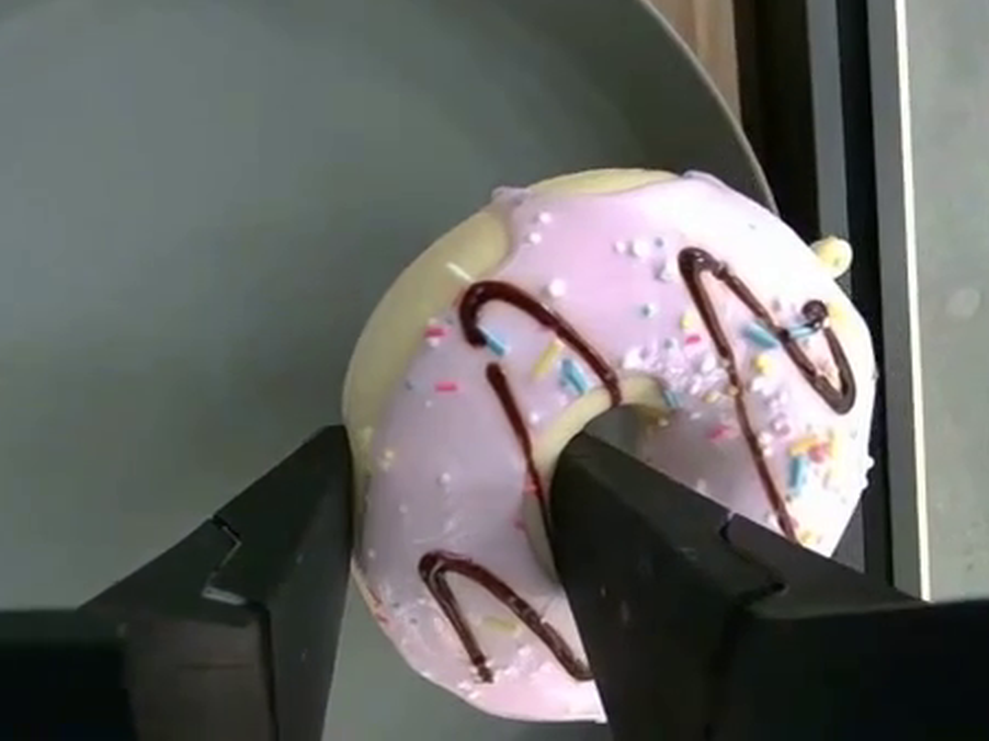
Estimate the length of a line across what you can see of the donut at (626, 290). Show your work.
Real span ≈ 7.2 cm
Edges: (351, 445), (867, 445)
Span in pixels = 867 - 351 = 516 px
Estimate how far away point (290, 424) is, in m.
0.136
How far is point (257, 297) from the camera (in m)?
0.133
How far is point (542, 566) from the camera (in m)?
0.093
